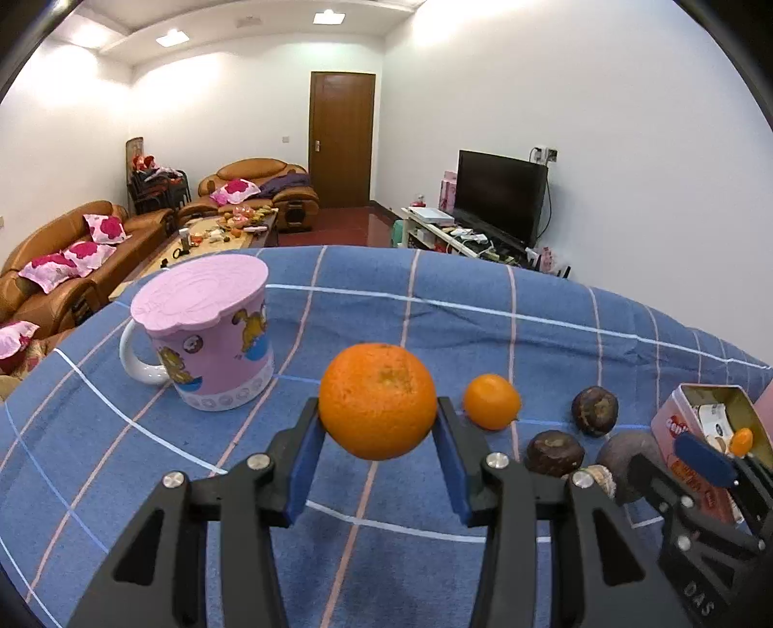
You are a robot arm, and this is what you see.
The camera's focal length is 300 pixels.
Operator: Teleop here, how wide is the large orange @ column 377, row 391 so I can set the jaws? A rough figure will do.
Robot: 4 centimetres
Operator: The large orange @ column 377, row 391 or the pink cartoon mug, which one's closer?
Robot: the large orange
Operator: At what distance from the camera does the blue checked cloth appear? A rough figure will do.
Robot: 23 centimetres
